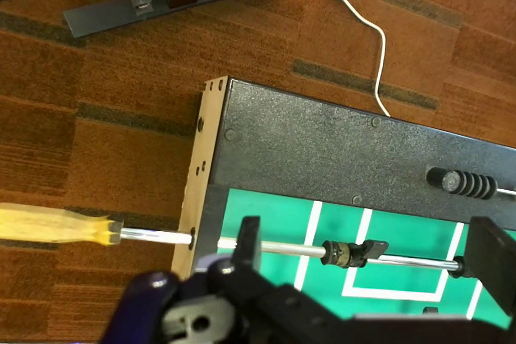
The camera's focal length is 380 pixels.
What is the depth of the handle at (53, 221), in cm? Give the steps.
Real size ≈ 3.6 cm
Endpoints: (52, 242), (55, 208)
Apparent size = sqrt((55 - 52)^2 + (242 - 208)^2) = 34 px
Distance from the camera = focal length * real size / apparent size = 380 * 3.6 / 34 = 40.2 cm
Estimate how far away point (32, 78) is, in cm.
108.4
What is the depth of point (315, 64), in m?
1.392
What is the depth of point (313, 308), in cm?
9.0
